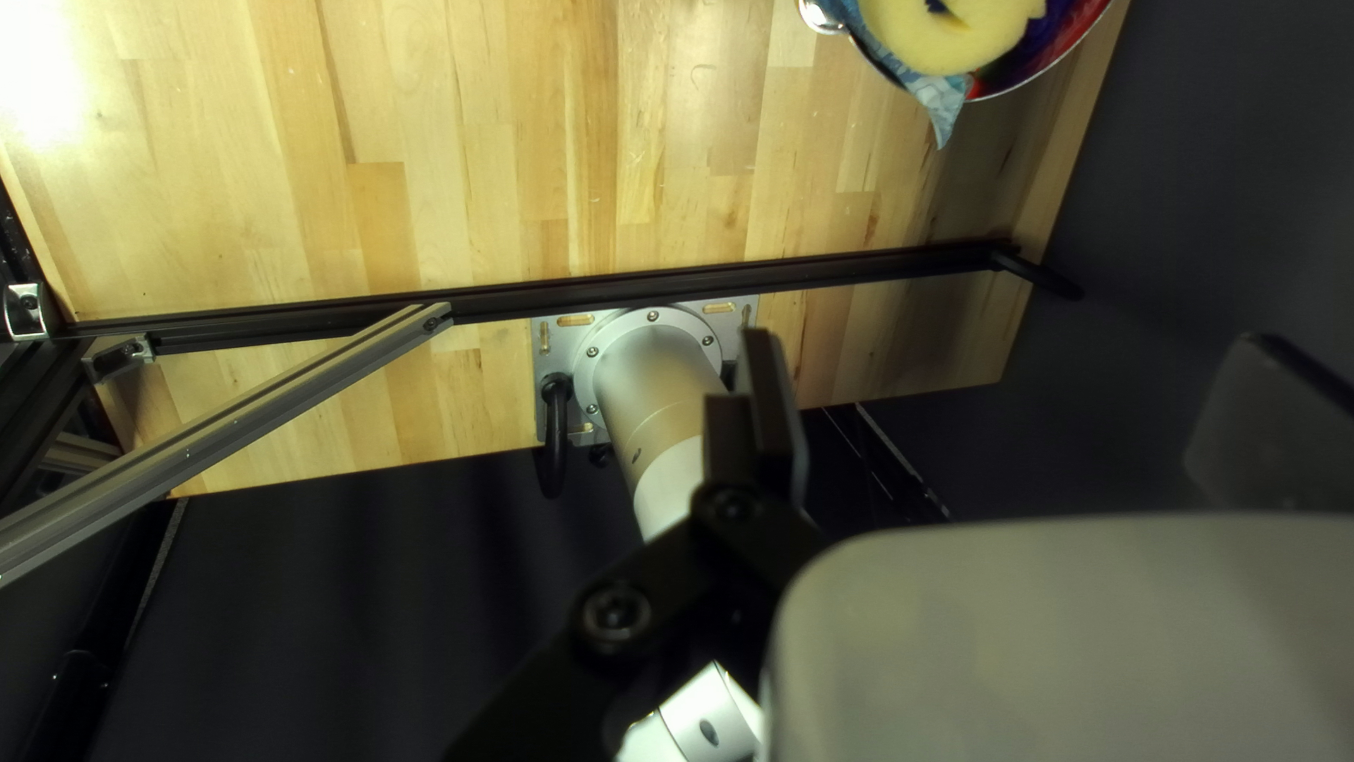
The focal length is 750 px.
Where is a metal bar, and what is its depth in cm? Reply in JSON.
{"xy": [218, 329], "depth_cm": 49.9}
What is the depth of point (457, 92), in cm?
47.2
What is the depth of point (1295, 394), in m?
0.12
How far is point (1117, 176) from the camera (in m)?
0.62
